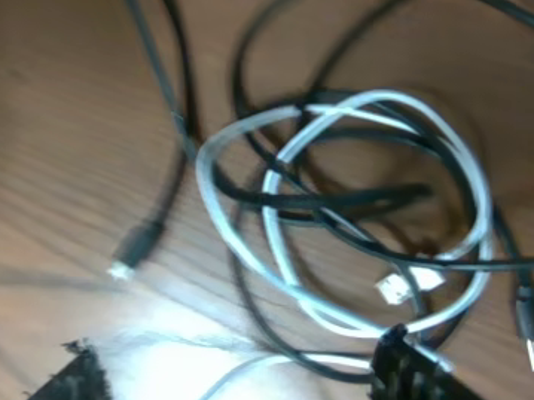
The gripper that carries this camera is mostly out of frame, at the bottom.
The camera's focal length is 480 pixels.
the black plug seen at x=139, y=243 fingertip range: 0.16 meters
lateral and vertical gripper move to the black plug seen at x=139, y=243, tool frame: left: 0.05 meters; down: 0.05 meters
